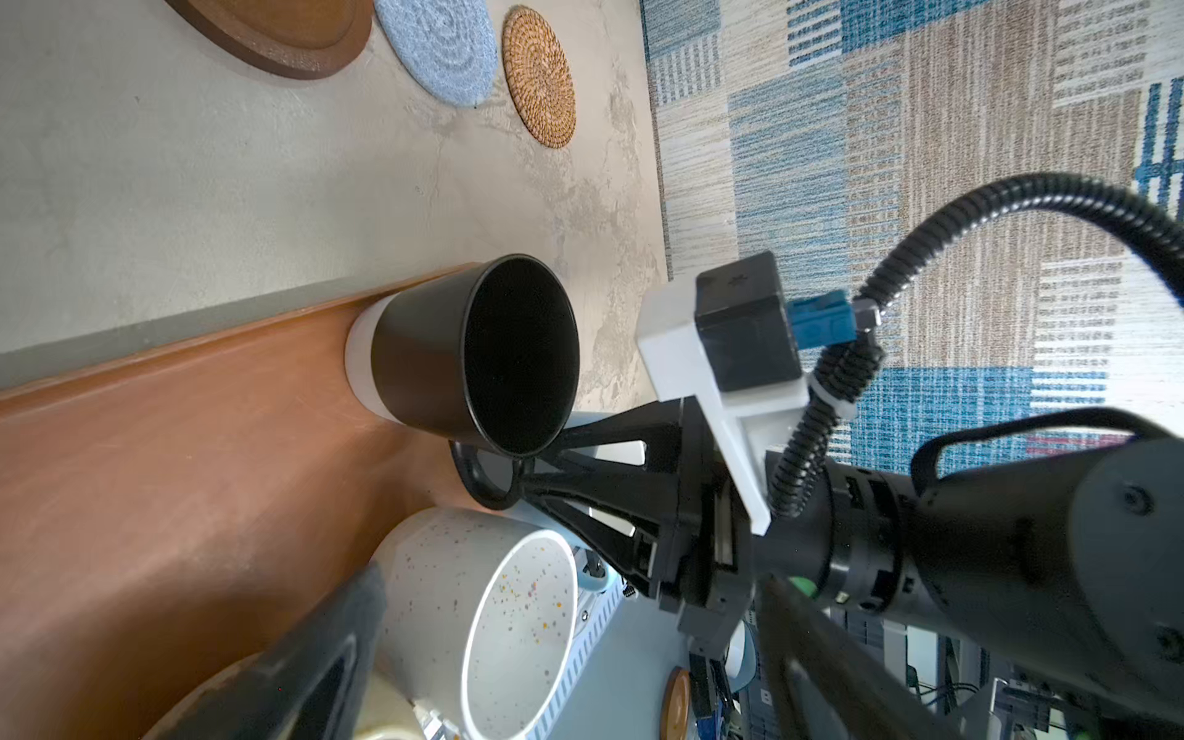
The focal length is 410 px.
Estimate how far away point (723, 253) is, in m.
0.675
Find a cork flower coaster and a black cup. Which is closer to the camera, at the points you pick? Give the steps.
Cork flower coaster: pixel (532, 52), depth ≈ 36.6 cm
Black cup: pixel (438, 332), depth ≈ 17.6 cm
Comparison: 17.6 < 36.6
Closer to the camera: black cup
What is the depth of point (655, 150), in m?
0.662
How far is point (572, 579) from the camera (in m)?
0.239
